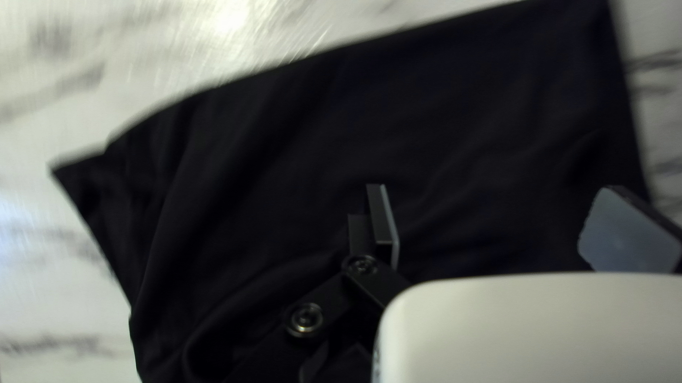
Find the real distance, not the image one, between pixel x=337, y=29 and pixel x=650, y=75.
23 centimetres
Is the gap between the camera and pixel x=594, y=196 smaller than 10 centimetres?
no
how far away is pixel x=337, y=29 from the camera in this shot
30 centimetres
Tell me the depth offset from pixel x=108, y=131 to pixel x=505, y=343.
-28 centimetres
